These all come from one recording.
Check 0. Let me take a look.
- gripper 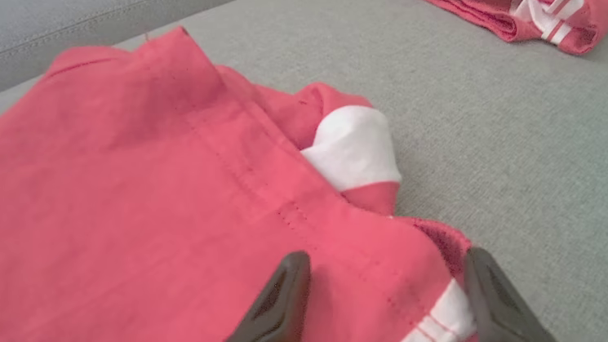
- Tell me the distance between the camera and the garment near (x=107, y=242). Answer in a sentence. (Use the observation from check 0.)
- The estimated depth of the garment near (x=107, y=242) from the camera is 12.1cm.
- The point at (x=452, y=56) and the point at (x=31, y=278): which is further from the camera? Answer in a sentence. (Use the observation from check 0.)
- From the camera's viewpoint, the farther of the point at (x=452, y=56) and the point at (x=31, y=278) is the point at (x=452, y=56).
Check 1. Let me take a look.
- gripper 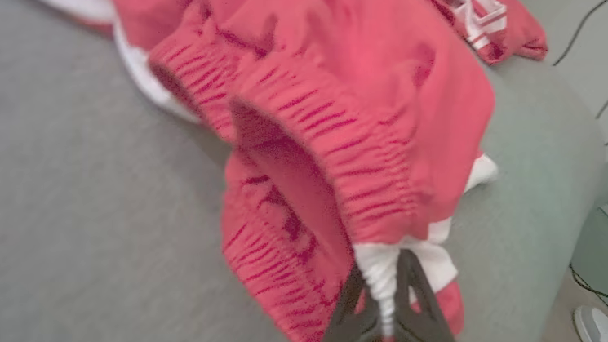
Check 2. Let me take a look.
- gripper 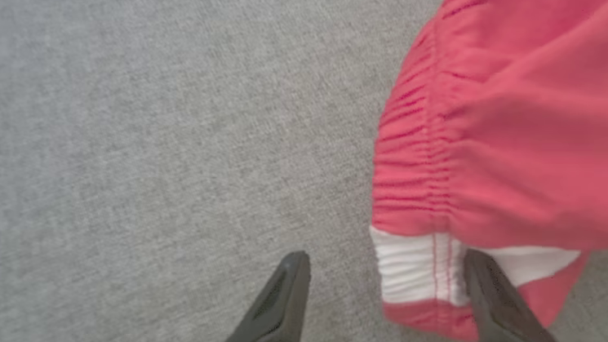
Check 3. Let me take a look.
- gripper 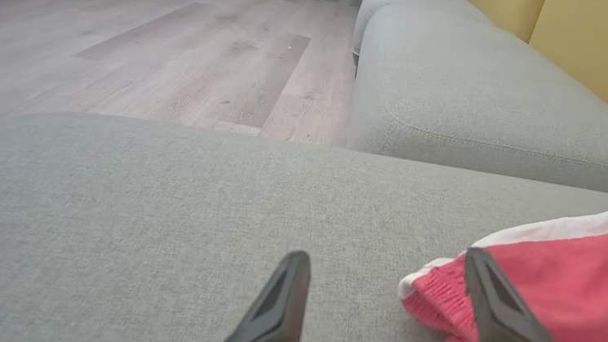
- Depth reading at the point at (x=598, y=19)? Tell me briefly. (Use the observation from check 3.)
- The point at (x=598, y=19) sits 101.9cm from the camera.
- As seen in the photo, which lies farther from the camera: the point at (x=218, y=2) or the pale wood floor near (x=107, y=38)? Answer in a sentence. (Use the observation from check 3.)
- Of the two, the point at (x=218, y=2) and the pale wood floor near (x=107, y=38), the farther is the point at (x=218, y=2).
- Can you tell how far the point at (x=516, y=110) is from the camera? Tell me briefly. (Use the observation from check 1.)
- From the lens, the point at (x=516, y=110) is about 36.2cm away.
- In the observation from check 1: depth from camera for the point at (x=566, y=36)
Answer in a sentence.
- Seen from the camera, the point at (x=566, y=36) lies at a depth of 87.3cm.
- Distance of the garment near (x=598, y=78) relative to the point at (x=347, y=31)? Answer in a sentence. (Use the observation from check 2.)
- The point at (x=347, y=31) and the garment near (x=598, y=78) sit about 9.9cm from each other.
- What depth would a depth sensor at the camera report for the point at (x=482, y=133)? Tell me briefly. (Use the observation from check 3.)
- From the lens, the point at (x=482, y=133) is about 58.5cm away.
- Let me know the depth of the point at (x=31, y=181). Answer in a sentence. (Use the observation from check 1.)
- The distance between the lens and the point at (x=31, y=181) is 15.5cm.
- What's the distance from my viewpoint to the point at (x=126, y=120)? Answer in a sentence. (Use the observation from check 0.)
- Seen from the camera, the point at (x=126, y=120) lies at a depth of 14.6cm.
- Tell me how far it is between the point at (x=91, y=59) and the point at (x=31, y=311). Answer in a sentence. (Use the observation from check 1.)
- The estimated distance from the point at (x=31, y=311) to the point at (x=91, y=59) is 11.2cm.
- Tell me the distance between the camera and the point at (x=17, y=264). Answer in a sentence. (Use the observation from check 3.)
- Looking through the camera, the point at (x=17, y=264) is about 24.0cm away.
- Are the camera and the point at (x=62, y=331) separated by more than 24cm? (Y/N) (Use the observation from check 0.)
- N.
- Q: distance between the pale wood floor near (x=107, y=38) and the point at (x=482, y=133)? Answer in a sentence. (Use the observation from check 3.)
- As the crow flies, the pale wood floor near (x=107, y=38) to the point at (x=482, y=133) is 172.9cm.
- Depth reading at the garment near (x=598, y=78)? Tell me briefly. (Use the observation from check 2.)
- The garment near (x=598, y=78) lies at roughly 8.3cm from the camera.
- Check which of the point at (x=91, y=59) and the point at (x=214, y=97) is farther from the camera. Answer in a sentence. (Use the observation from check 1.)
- Checking the point at (x=91, y=59) against the point at (x=214, y=97), the farther from the camera turns out to be the point at (x=91, y=59).
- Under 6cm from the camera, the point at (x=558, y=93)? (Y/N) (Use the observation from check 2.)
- N.
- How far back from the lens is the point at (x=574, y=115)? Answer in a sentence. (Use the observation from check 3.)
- The z-distance from the camera to the point at (x=574, y=115) is 65.0cm.
